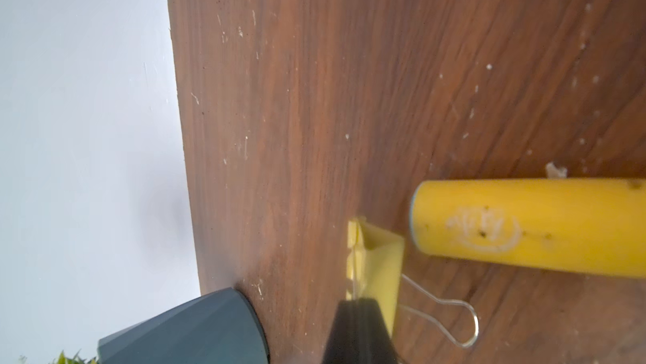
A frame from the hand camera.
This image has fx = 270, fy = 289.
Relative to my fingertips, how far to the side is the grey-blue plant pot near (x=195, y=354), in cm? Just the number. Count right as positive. -14.0
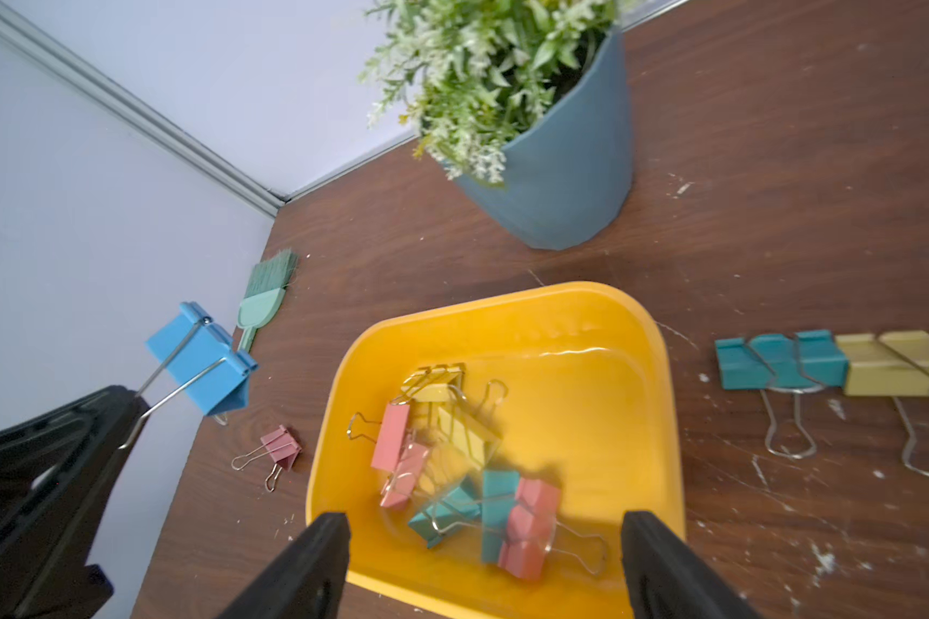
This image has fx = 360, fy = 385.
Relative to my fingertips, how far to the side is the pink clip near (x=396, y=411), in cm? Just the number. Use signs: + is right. -6.5
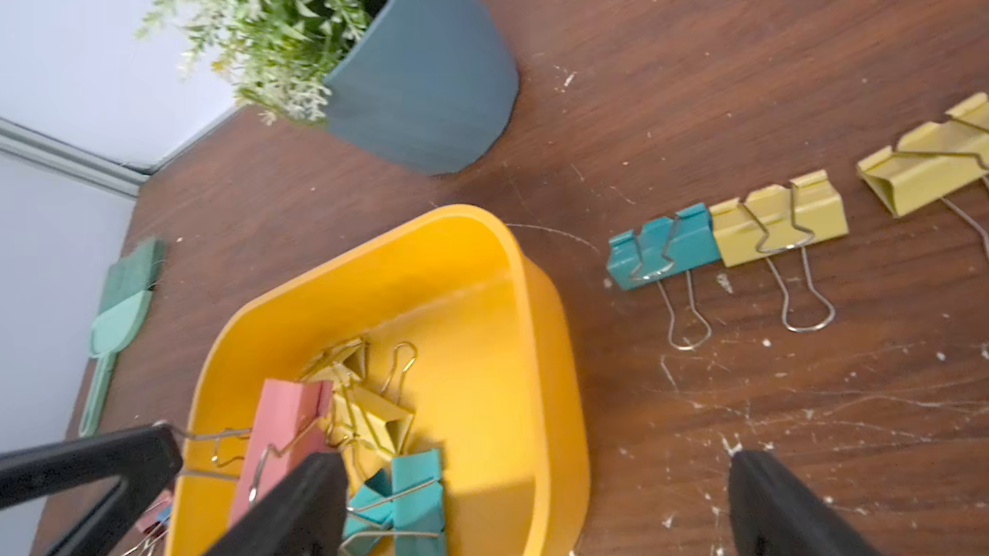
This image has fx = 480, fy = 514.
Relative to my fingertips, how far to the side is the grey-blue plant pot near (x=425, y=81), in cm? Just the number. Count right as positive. -5.2
